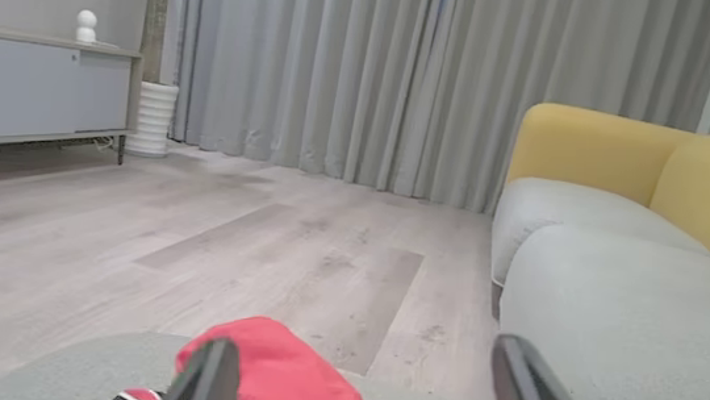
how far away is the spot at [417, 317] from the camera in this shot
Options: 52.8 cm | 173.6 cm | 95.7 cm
173.6 cm
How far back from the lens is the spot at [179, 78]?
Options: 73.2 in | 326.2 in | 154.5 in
154.5 in
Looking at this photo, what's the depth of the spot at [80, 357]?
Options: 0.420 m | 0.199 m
0.420 m
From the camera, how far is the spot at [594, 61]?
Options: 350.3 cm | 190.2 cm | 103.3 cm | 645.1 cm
350.3 cm
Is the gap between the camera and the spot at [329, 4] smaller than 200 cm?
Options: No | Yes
No
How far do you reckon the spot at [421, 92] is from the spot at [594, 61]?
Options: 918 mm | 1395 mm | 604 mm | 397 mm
918 mm
